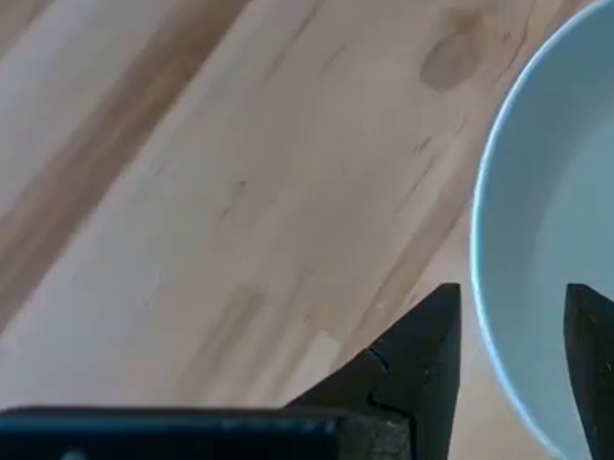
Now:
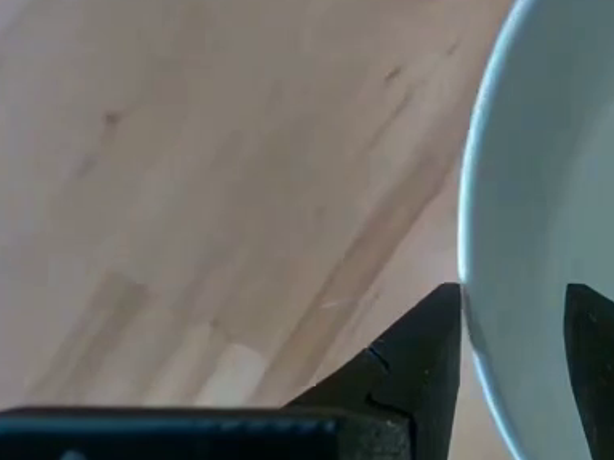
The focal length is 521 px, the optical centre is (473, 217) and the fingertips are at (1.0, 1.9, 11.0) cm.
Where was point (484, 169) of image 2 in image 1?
[489, 206]
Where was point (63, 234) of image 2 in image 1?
[209, 260]
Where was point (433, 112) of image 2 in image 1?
[449, 173]
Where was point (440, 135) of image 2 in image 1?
[454, 188]
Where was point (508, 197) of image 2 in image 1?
[504, 230]
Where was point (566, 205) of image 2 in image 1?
[544, 234]
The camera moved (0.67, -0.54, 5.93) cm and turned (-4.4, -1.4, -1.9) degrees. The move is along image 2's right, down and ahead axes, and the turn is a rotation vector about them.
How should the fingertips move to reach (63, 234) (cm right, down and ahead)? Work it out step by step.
In image 1: (209, 260)
Lens distortion: small
Without the rotation = (209, 260) rotated by (4.4, 1.4, 1.9) degrees = (225, 211)
Shift in x = 225 − 63 = 162 px
Pixels from centre = 225 − 473 = -248 px
Depth = (focal length × move right − pixels from centre × move ahead) ÷ shift = (521 × 0.67 − (-248) × 5.93) ÷ 162 = (349.07 − (-1470.64)) ÷ 162 = 1819.71 ÷ 162 = 11.2 cm
Right of the camera = (x − centre x) × depth ÷ focal length = (63 − 473) × 11.2 ÷ 521 = -8.8 cm
Down from the camera = (y − centre y) × depth ÷ focal length = (234 − 217) × 11.2 ÷ 521 = 0.4 cm
From the fingertips = (right, down, depth) − fingertips = (-8.8, 0.4, 11.2) − (1.0, 1.9, 11.0) = (-9.8, -1.5, 0.2) cm
If I closed now, would that point be between the fingertips? no
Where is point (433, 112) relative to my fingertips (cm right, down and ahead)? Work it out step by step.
In image 1: (449, 173)
Lens distortion: small
Without the rotation = (449, 173) rotated by (4.4, 1.4, 1.9) degrees = (464, 132)
Shift in x = 464 − 433 = 31 px
Pixels from centre = 464 − 473 = -9 px
Depth = (focal length × move right − pixels from centre × move ahead) ÷ shift = (521 × 0.67 − (-9) × 5.93) ÷ 31 = (349.07 − (-53.37)) ÷ 31 = 402.44 ÷ 31 = 13.0 cm
Right of the camera = (x − centre x) × depth ÷ focal length = (433 − 473) × 13.0 ÷ 521 = -1.0 cm
Down from the camera = (y − centre y) × depth ÷ focal length = (112 − 217) × 13.0 ÷ 521 = -2.6 cm
From the fingertips = (right, down, depth) − fingertips = (-1.0, -2.6, 13.0) − (1.0, 1.9, 11.0) = (-2.0, -4.5, 2.0) cm
If I closed now, would that point be between the fingertips? no
